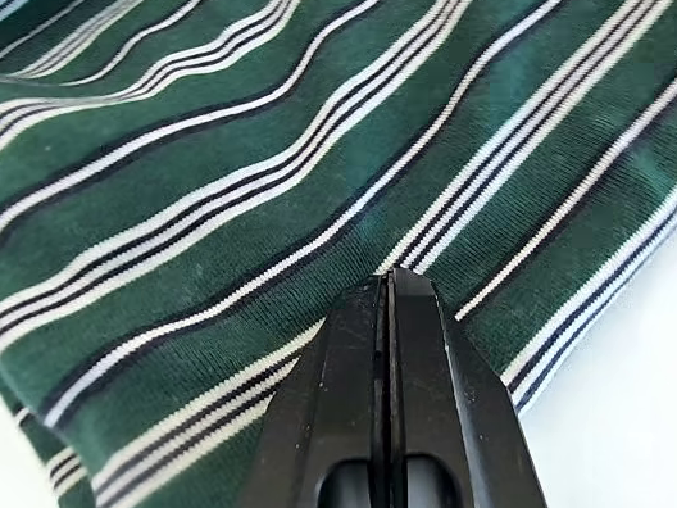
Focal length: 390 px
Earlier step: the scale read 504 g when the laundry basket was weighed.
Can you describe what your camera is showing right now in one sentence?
A black gripper points at a green fabric with white and dark stripes, which lies on a white surface.
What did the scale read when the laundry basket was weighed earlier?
The scale read 504 g.
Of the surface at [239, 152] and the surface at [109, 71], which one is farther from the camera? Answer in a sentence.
The surface at [109, 71] is the more distant one.
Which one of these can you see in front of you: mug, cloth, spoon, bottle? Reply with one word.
Cloth
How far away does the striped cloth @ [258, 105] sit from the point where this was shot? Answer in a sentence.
Its depth is about 12cm.
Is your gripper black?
Yes, my gripper is black.
